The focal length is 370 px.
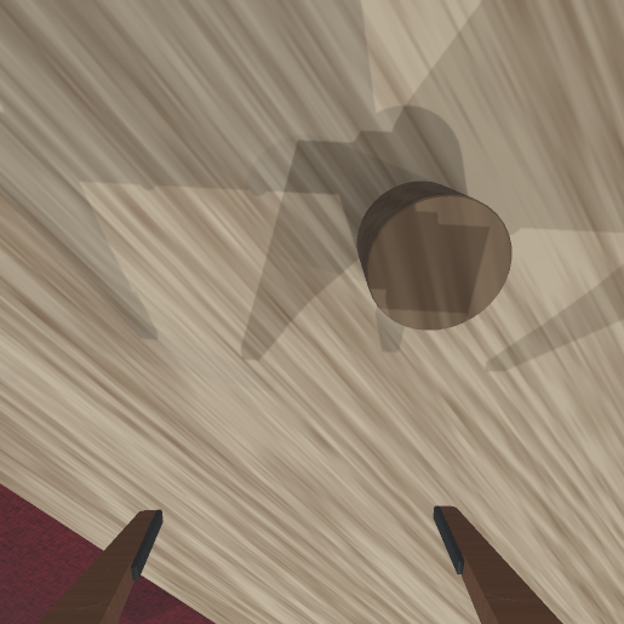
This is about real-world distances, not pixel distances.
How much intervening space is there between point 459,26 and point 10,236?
0.536 feet

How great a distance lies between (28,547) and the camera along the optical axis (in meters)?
1.759

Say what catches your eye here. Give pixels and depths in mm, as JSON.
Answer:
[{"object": "cylinder", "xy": [433, 255], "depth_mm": 103}]

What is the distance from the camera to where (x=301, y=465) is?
0.593 ft

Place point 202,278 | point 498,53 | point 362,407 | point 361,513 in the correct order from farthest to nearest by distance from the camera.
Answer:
point 361,513
point 362,407
point 202,278
point 498,53

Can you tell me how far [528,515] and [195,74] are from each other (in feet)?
0.796

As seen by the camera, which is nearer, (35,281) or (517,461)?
(35,281)

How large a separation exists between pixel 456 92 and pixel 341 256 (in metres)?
0.061

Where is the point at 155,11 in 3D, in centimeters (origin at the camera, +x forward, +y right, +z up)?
(10.4, -4.4, 8.5)

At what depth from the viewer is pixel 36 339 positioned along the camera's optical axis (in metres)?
0.152

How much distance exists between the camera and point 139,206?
0.419 ft

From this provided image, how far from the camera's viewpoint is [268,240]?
0.132m

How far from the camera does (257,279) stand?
13.9 centimetres

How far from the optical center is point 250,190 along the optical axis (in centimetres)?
12.5

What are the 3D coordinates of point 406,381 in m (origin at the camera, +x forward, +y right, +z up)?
(0.158, 0.040, -0.029)

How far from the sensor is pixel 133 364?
0.514 feet

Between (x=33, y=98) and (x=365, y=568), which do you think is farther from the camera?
(x=365, y=568)

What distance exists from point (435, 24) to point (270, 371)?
13.0 cm
